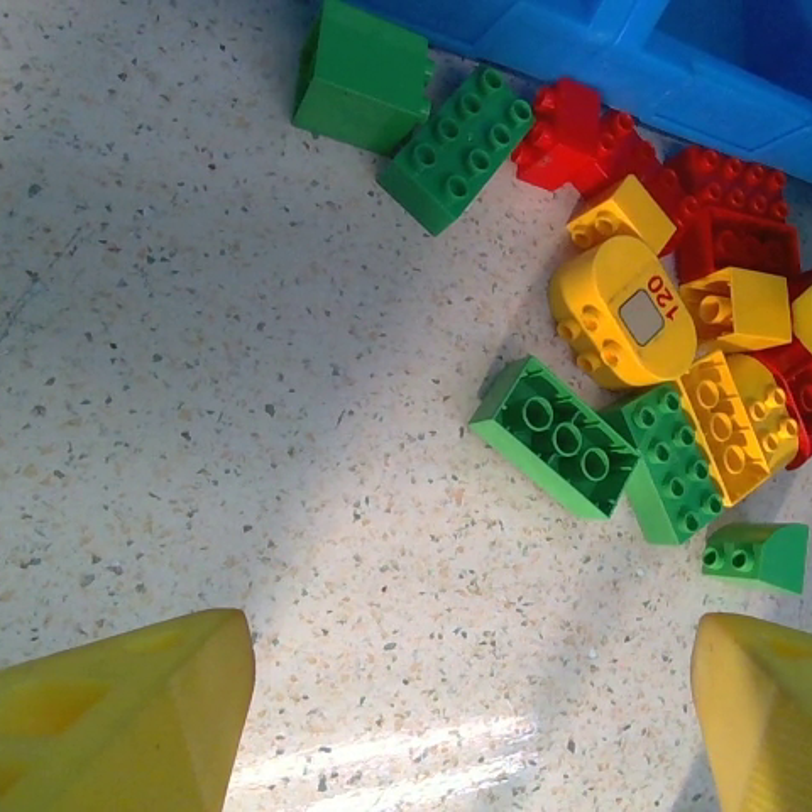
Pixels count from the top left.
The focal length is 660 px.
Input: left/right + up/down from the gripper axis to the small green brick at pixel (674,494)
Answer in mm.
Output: 83 mm right / 83 mm down
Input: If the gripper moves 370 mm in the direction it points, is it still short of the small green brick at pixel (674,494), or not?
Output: no
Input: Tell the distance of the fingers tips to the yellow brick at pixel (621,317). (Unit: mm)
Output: 188 mm
